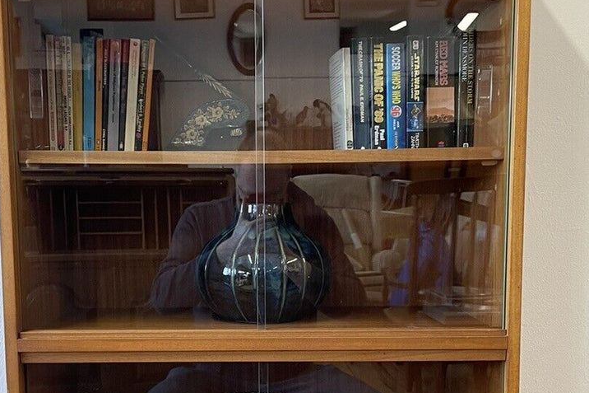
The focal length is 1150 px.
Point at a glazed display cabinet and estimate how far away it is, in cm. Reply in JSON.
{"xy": [264, 319], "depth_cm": 176.6}
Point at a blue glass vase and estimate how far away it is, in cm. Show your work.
Location: (262, 268)
Edge pixels: (197, 270), (327, 266)
Size in pixels = √((327 − 197)² + (270 − 266)²) = 130 px
Physical size ≈ 20.3 cm
Distance = focal length × physical size / size in pixels = 1150 × 20.3 / 130 = 179.6 cm
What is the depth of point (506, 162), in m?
1.703
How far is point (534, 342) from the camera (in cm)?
206.8
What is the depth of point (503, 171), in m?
1.709
